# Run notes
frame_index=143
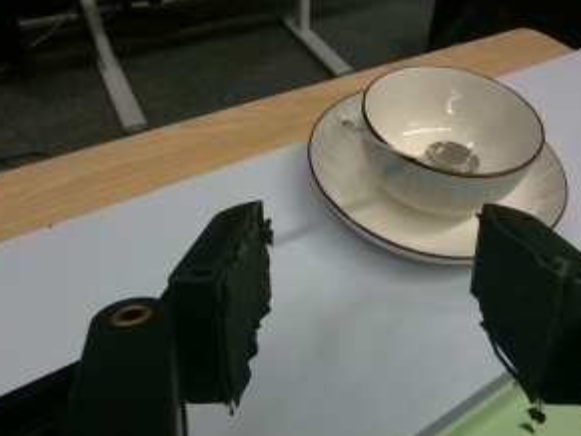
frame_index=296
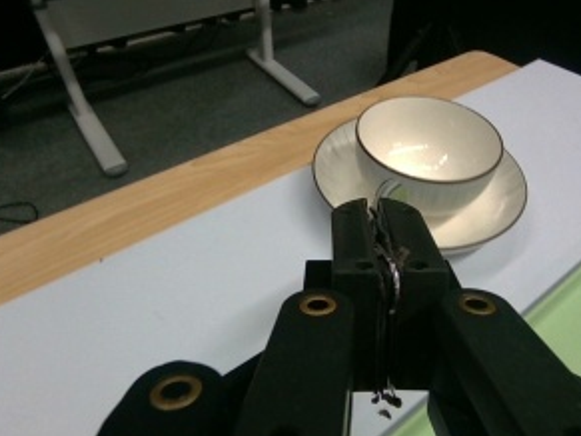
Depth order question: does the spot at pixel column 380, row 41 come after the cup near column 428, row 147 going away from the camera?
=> Yes.
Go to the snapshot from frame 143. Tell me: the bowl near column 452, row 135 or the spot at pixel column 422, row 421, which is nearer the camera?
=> spot at pixel column 422, row 421
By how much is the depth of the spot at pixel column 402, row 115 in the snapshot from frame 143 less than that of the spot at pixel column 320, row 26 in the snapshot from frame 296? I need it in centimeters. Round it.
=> 194
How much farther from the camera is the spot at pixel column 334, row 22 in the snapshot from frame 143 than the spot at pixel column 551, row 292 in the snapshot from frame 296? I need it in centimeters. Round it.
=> 163
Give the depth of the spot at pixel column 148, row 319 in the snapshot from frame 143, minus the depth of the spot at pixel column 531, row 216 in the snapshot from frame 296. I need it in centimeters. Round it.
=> -29
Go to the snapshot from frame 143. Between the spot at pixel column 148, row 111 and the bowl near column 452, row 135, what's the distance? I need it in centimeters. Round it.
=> 134
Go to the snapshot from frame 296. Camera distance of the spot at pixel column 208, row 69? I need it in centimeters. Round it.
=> 193
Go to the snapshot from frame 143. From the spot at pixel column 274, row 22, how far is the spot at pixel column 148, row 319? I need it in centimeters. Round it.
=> 204
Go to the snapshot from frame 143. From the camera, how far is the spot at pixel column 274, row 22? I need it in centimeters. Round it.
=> 192
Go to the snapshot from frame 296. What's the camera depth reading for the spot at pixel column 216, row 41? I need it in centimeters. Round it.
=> 212
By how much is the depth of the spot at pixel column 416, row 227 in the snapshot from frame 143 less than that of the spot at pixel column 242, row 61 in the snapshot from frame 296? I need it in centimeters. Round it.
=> 170
